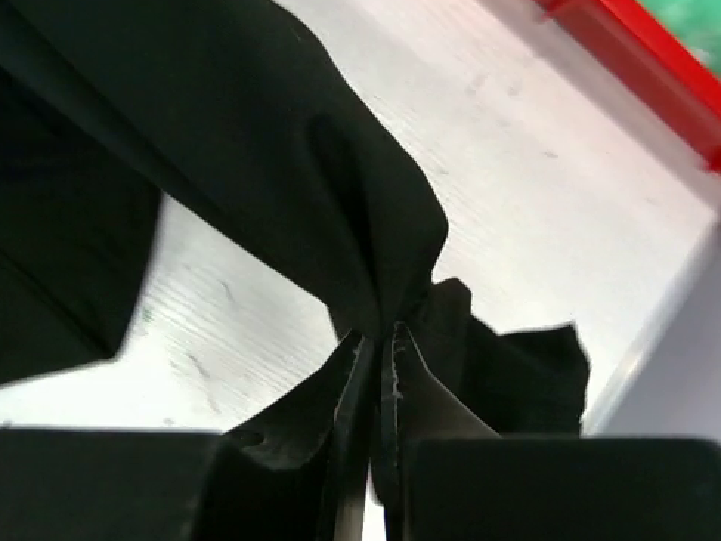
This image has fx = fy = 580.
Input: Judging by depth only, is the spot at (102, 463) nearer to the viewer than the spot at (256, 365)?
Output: Yes.
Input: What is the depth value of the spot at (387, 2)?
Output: Approximately 32.8 cm.
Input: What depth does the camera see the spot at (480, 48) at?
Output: Approximately 33.8 cm.
